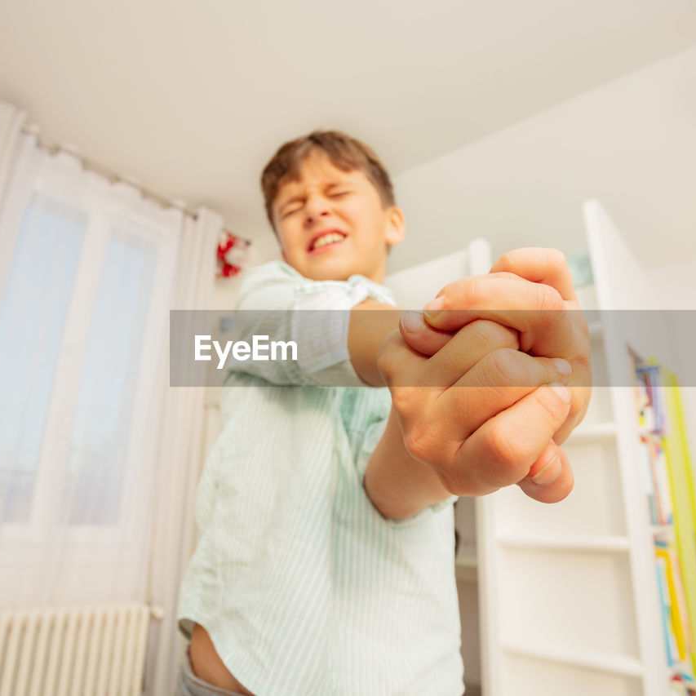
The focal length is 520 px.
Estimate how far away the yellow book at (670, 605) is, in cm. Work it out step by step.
Edges: (664, 546), (682, 661)
True span ≈ 25.4 cm
Span in pixels = √((682 - 664)² + (661 - 546)²) = 116 px
Distance = focal length · true span / span in pixels = 520 · 25.4 / 116 = 113.9 cm
